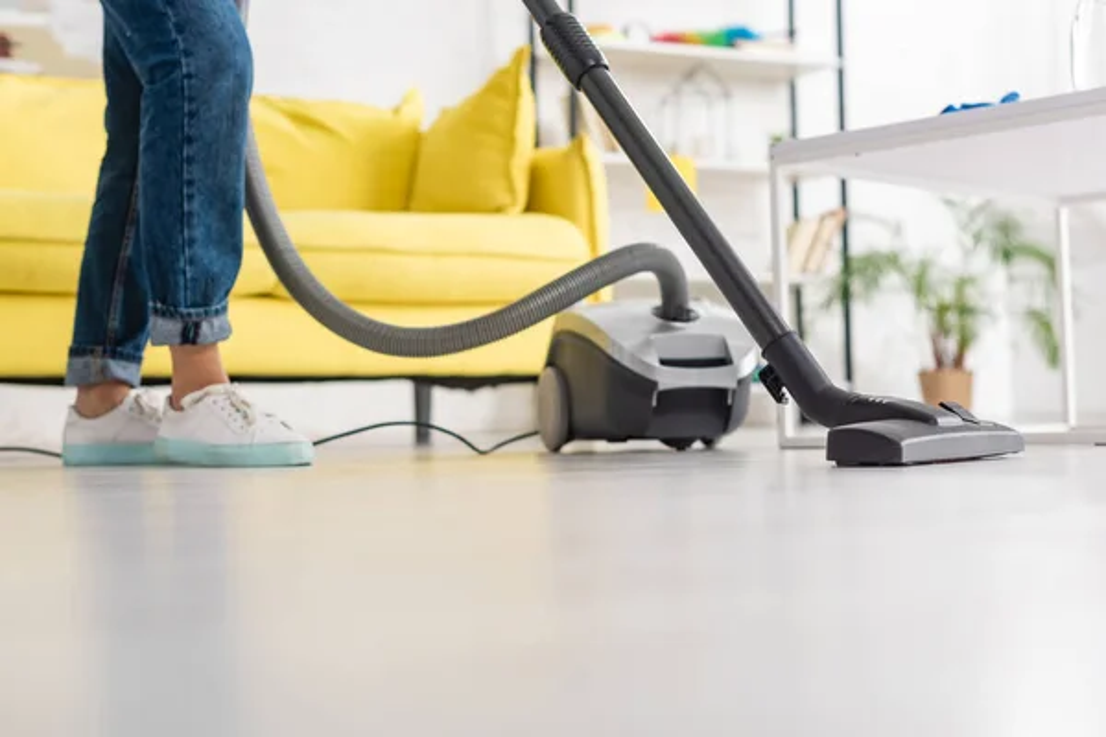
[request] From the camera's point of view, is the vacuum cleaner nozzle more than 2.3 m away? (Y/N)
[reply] Y
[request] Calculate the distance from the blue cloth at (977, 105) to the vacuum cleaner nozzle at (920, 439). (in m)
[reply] 0.87 m
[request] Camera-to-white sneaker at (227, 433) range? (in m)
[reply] 3.45 m
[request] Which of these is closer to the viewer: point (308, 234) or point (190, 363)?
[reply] point (190, 363)
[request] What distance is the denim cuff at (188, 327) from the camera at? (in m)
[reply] 3.42 m
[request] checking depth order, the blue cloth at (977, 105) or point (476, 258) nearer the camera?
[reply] the blue cloth at (977, 105)
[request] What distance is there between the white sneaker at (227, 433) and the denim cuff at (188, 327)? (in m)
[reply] 0.18 m
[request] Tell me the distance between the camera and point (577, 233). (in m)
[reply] 5.52 m
